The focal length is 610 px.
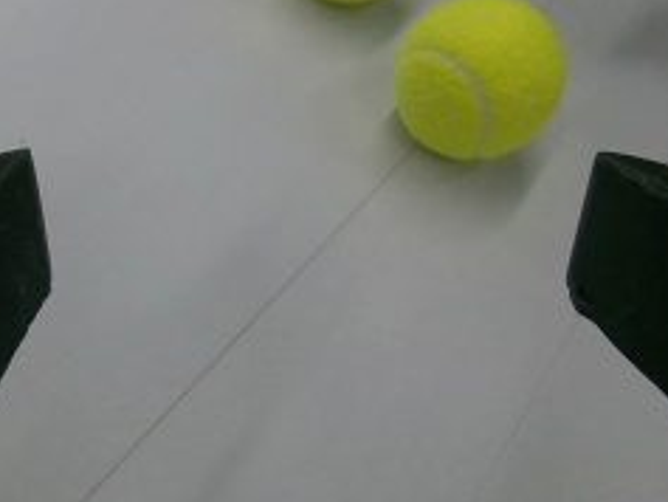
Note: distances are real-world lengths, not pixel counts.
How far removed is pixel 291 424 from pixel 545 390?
0.299 feet

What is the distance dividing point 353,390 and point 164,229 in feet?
0.30

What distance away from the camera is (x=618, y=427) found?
0.729ft

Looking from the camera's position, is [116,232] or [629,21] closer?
[116,232]

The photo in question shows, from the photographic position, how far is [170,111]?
0.849 ft

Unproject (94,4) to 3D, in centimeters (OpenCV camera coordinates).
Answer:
(-11.8, -12.1, 28.6)

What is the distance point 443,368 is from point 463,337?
0.01m

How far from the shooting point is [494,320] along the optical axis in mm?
235

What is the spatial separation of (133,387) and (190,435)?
24 millimetres

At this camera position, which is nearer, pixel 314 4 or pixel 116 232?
pixel 116 232

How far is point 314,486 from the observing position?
7.50 inches

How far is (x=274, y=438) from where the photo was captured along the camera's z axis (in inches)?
7.69

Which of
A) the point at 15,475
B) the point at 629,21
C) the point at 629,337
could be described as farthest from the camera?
the point at 629,21

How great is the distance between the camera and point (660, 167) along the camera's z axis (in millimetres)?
92

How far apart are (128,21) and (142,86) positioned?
4.5 cm

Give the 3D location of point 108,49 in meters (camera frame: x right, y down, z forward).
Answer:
(-0.105, -0.094, 0.272)

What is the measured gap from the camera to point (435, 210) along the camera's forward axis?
0.846ft

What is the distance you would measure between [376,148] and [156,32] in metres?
0.12

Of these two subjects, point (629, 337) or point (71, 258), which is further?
point (71, 258)

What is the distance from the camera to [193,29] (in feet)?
0.95

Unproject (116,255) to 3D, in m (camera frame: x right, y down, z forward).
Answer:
(-0.080, 0.002, 0.218)

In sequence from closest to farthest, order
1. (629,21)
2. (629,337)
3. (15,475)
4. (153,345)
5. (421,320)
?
(629,337), (15,475), (153,345), (421,320), (629,21)

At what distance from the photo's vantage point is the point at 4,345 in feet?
0.26
